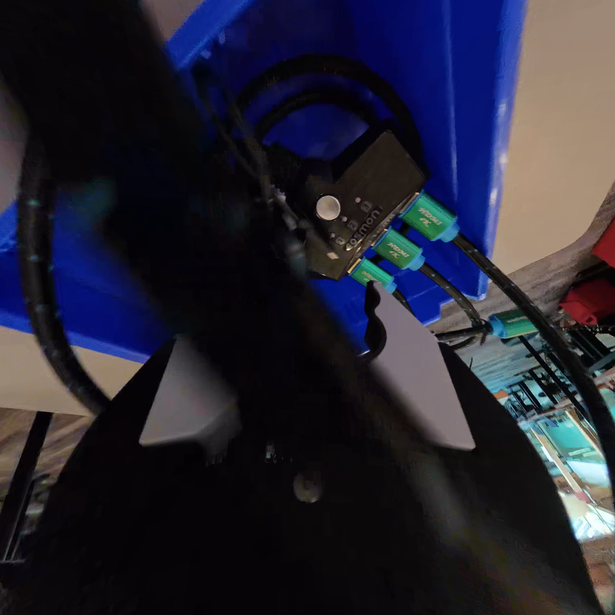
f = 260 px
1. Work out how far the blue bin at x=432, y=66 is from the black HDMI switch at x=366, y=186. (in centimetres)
Around 5.2 centimetres
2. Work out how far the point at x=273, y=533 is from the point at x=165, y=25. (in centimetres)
Around 19.8 centimetres
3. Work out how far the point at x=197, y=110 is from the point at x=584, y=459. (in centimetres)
Around 729.8 centimetres
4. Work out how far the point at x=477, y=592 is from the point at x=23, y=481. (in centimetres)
Around 74.4 centimetres
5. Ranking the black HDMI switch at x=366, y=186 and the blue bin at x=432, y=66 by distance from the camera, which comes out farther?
The black HDMI switch
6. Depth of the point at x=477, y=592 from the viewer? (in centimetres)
Around 3.8 centimetres
